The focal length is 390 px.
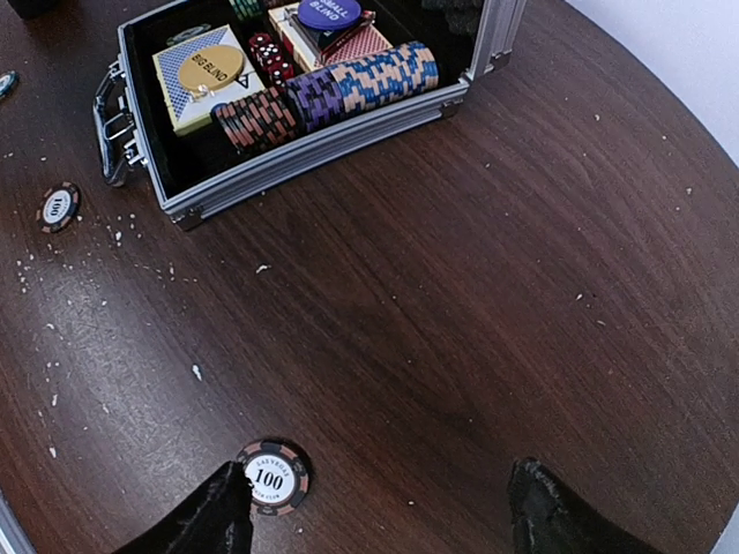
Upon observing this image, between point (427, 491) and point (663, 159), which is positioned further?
point (663, 159)

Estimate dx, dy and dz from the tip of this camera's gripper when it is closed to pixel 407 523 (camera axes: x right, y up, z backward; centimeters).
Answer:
(1.5, -7.7, -8.6)

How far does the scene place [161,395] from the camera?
7.34 inches

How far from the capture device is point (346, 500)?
0.590ft

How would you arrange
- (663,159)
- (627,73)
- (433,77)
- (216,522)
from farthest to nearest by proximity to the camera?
(627,73) > (663,159) > (433,77) > (216,522)

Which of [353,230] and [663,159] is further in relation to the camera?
[663,159]

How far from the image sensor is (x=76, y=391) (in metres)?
0.179

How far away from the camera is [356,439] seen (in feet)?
0.627

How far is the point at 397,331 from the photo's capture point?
8.31 inches

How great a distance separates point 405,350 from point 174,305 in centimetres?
13.3

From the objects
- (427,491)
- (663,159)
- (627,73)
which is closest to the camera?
(427,491)

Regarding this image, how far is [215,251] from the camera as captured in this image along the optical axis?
0.708ft

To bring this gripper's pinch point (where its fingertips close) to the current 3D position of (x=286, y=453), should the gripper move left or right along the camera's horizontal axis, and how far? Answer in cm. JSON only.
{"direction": "left", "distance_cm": 4.6}

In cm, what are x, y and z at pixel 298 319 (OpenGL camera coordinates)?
(-4.1, -2.4, -20.8)

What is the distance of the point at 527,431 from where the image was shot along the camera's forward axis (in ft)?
0.653

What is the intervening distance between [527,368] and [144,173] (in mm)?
273

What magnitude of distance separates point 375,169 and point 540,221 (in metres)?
0.114

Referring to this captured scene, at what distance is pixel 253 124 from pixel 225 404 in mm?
152

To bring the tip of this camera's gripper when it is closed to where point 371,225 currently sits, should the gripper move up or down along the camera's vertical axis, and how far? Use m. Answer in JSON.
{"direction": "up", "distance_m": 0.083}

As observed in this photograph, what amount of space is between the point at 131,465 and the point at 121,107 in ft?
0.736

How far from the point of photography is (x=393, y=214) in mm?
233

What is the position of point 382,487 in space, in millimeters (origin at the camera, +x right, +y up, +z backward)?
(4, -111, -184)

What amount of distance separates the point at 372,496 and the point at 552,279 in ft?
0.546

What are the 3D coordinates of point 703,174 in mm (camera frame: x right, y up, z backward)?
(326, 99, -284)

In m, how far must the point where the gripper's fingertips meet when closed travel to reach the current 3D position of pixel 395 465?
0.106

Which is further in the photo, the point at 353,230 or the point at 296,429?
the point at 353,230

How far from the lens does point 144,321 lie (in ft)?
0.650
